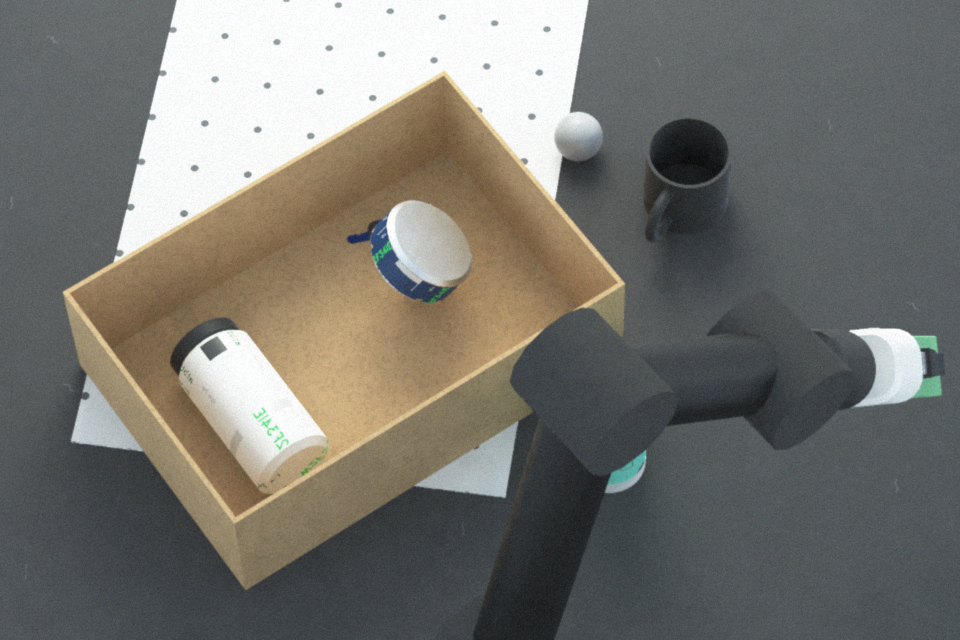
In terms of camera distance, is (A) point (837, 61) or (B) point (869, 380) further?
(A) point (837, 61)

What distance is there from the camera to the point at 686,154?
296.8 centimetres

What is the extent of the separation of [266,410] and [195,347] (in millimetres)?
89

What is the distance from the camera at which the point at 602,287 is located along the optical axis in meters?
2.83

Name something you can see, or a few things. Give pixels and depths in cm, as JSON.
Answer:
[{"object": "ball", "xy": [578, 136], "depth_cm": 295.4}, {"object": "jar", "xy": [248, 404], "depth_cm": 278.8}]

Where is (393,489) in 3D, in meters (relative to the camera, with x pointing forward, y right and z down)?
(2.810, -0.071, 0.140)

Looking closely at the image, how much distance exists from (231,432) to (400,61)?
0.43m

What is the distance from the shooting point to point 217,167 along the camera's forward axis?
2991 mm

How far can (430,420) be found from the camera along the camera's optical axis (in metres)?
2.75

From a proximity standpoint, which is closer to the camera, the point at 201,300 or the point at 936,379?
the point at 936,379

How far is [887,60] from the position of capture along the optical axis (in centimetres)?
303.8

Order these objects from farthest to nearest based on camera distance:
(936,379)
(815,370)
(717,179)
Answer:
(717,179) > (936,379) > (815,370)

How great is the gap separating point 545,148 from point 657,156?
0.11 meters

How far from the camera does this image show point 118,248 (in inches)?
116.14

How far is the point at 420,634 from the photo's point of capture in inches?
108.69

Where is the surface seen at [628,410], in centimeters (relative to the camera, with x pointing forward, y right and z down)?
(227.8, 9.9, 6.1)

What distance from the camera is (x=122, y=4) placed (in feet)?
10.11

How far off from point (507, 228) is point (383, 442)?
0.981 feet
